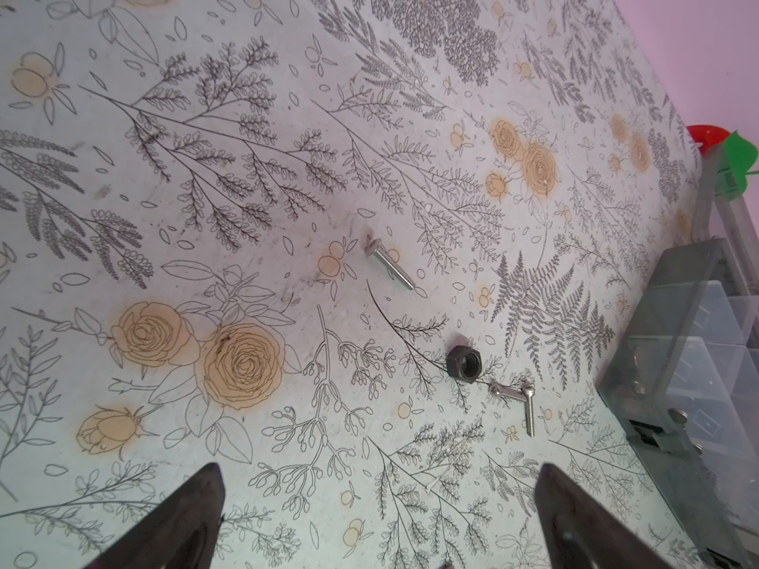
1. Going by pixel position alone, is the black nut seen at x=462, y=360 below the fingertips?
No.
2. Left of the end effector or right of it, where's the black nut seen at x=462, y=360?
It's right for the black nut seen at x=462, y=360.
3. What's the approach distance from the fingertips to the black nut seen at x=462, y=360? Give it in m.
0.101 m in the pointing direction.
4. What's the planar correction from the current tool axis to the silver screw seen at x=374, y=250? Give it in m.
It's 0.006 m left and 0.026 m up.
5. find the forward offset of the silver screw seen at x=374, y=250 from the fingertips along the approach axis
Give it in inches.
Roughly 4.5 in.
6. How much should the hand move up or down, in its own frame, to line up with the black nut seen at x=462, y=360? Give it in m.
You'd move 0.039 m down.
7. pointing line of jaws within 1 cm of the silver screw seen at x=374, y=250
no
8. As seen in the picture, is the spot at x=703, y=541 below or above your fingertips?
In the picture, the spot at x=703, y=541 is below the fingertips.
